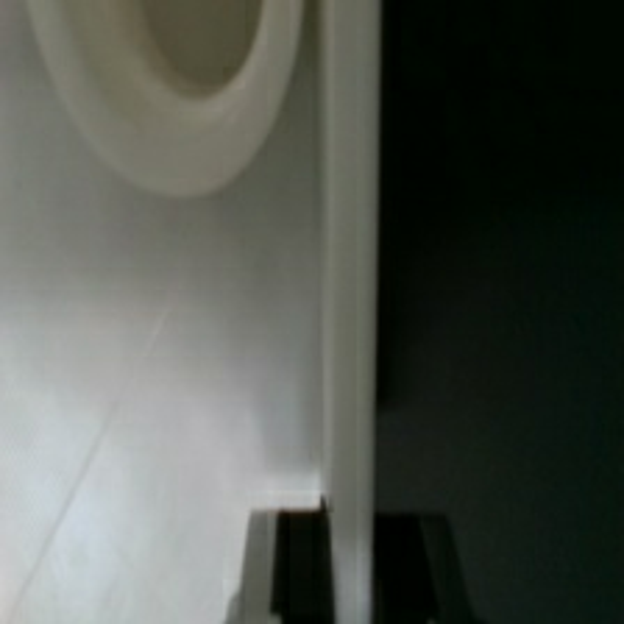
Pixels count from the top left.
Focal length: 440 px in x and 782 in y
the spot at pixel (516, 455) z-depth: 0.115 m
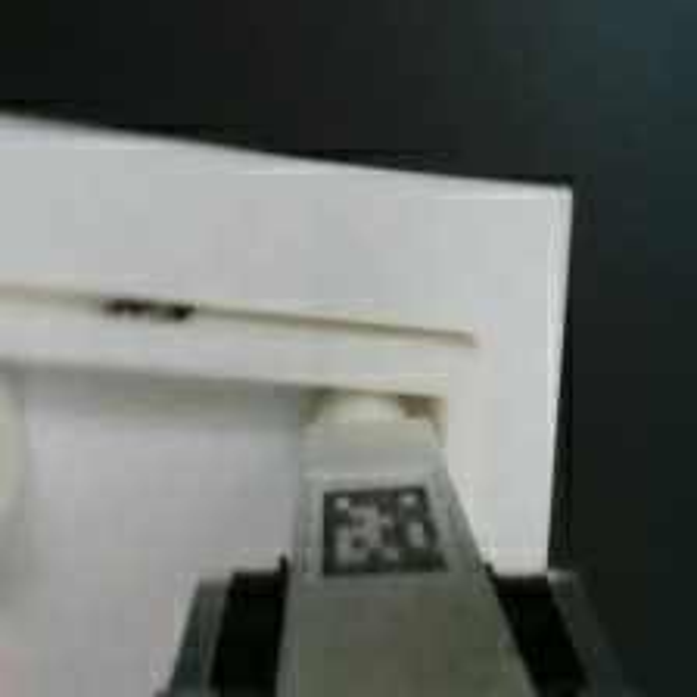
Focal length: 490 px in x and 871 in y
the spot at pixel (51, 73) z-depth: 0.133 m
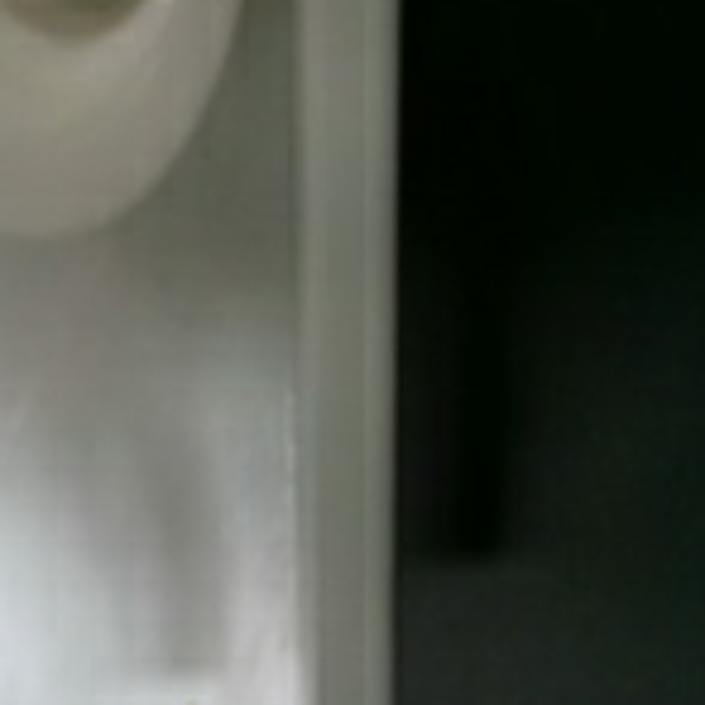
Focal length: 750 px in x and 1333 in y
the spot at pixel (2, 189) z-depth: 0.079 m
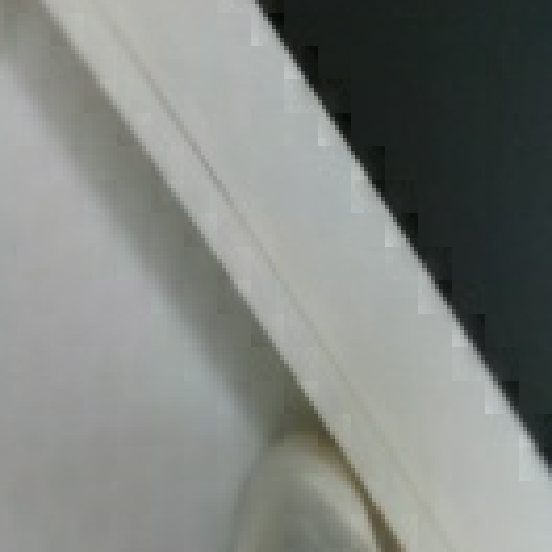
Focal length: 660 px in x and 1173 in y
the spot at pixel (549, 319) z-depth: 0.162 m
